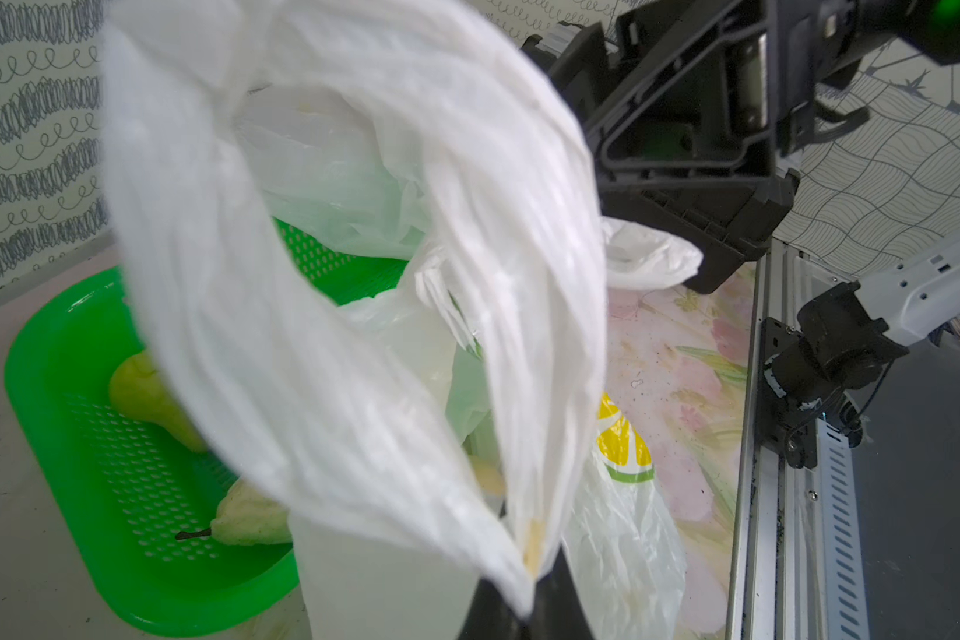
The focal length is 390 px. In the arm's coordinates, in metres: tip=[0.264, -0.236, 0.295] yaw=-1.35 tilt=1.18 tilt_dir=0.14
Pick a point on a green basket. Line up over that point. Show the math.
Green basket: pixel (134, 490)
Going straight down, the gripper lands at: (455, 612)
Offset right in the image ≈ -0.219 m
Offset up in the image ≈ 0.052 m
Image right, in the arm's axes = (cos(yaw), sin(yaw)) = (cos(-1.35), sin(-1.35)) = (0.219, -0.976)
Image up, in the arm's axes = (-sin(yaw), cos(yaw)) = (0.976, 0.219)
Move = offset right × image right + offset up × image up = -0.219 × (0.219, -0.976) + 0.052 × (0.976, 0.219) = (0.003, 0.225) m
New position = tip + move = (0.264, -0.236) + (0.003, 0.225) = (0.267, -0.011) m
Distance to move = √(0.003² + 0.225²) = 0.225 m
Lined up to begin with (within 0.02 m)? 0.225 ≥ 0.02, so no
